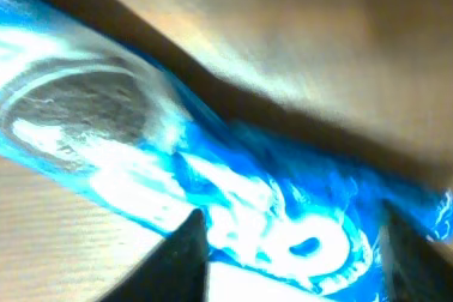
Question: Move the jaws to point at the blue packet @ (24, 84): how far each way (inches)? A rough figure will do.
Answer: left: 3 in, up: 1 in

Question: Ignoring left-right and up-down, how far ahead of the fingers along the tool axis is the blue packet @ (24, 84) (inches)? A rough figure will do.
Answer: 1 in

